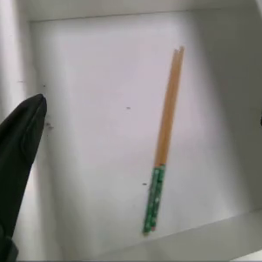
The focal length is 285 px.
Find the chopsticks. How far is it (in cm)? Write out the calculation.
Pixel: (163, 142)
Edge pixels: (148, 233), (178, 49)
Span in the image = sqrt((178 - 148)^2 + (233 - 49)^2) = 186 px
Actual span ≈ 21.7 cm
Depth = focal length * actual span / span in the image = 285 * 21.7 / 186 = 33.2 cm
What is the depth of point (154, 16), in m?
0.365
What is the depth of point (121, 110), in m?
0.325
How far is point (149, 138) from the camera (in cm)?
32.2
